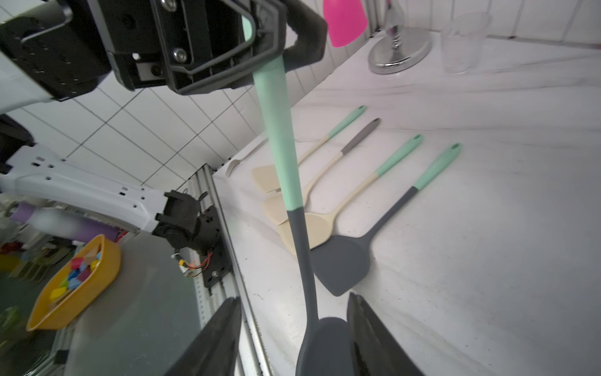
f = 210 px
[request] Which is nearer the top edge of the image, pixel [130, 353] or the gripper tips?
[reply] the gripper tips
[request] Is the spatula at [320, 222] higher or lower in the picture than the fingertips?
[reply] higher
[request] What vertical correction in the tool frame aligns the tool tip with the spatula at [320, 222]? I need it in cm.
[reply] 14.2 centimeters down
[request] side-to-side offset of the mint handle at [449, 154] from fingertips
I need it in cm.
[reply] 26.4 centimeters to the right
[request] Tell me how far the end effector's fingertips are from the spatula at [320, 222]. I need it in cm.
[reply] approximately 30.4 centimeters
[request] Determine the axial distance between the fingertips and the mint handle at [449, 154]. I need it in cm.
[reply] approximately 28.1 centimeters
